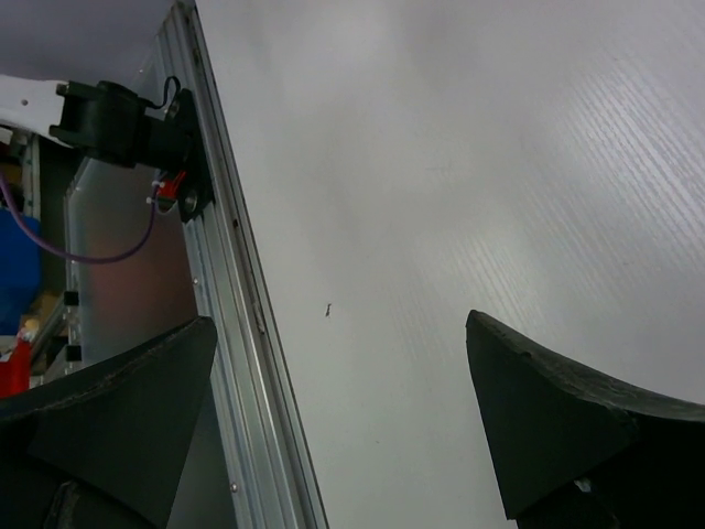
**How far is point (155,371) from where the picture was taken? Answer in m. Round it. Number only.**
0.10

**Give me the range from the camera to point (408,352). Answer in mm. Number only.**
318

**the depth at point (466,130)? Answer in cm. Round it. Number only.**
31

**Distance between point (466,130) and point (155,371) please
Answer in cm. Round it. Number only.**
27

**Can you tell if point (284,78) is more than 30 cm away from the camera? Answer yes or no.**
yes

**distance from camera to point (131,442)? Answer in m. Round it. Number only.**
0.09

